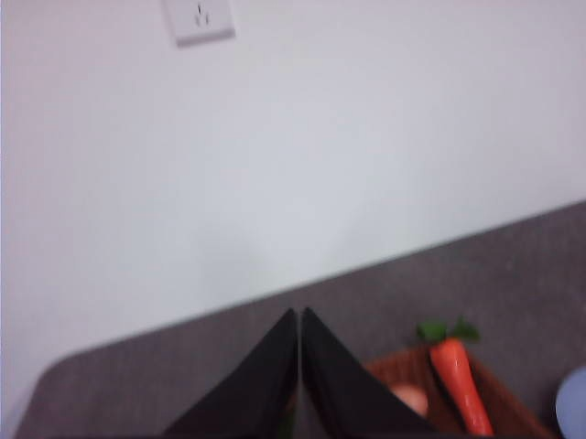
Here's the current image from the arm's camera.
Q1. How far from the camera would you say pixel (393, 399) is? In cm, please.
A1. Approx. 7.5 cm.

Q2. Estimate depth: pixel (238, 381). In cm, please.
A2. Approx. 8.2 cm.

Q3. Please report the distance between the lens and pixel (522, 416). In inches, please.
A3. Approx. 17.0 in.

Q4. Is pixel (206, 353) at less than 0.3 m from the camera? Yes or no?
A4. No.

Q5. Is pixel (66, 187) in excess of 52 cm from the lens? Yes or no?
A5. Yes.

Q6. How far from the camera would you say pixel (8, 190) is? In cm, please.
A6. Approx. 63.9 cm.

